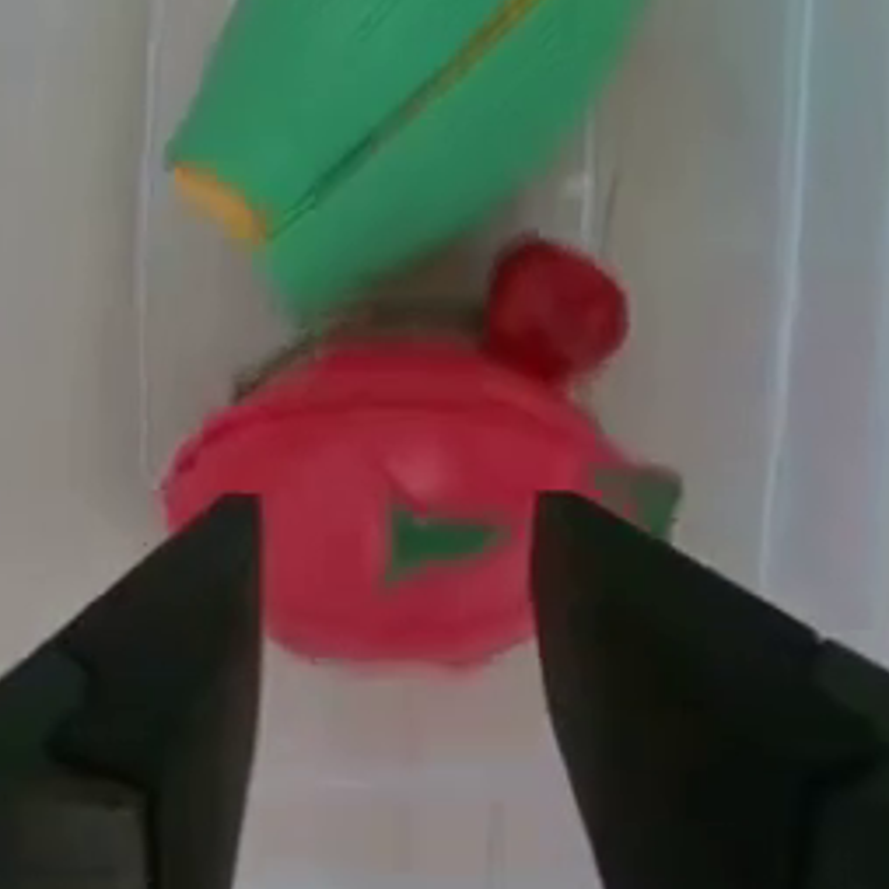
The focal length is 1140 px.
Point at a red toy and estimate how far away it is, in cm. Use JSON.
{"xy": [397, 442], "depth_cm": 15.3}
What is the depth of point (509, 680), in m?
0.201
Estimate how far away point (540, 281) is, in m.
0.172
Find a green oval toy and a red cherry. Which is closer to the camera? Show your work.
Green oval toy: pixel (421, 43), depth ≈ 14.9 cm
Red cherry: pixel (551, 288), depth ≈ 17.1 cm
Compare the depths: 14.9 < 17.1
Answer: green oval toy
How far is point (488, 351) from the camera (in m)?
0.171
